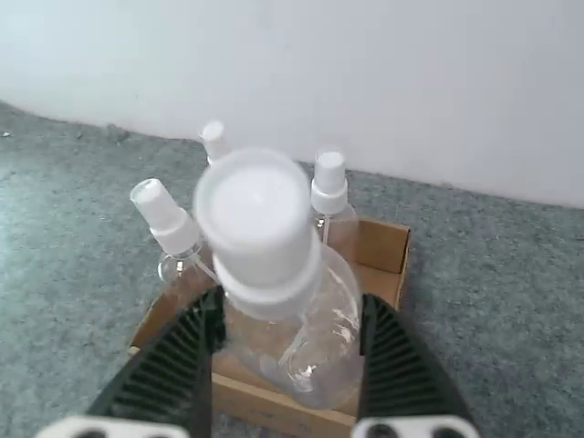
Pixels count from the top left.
[request] Where along the depth axis is point 76,218, counting from the camera? Round it.
[reply] about 0.46 m
[request] What's the range from the camera to point 254,77? Round it.
[reply] about 0.45 m
[request] Say the depth of point 154,348. Round it.
[reply] about 0.10 m
[request] how much farther is point 122,209 compared to point 158,414
Round it.
[reply] about 0.39 m
[request] Which is closer to where the photo was taken from, point 167,412 or point 395,191?
[reply] point 167,412
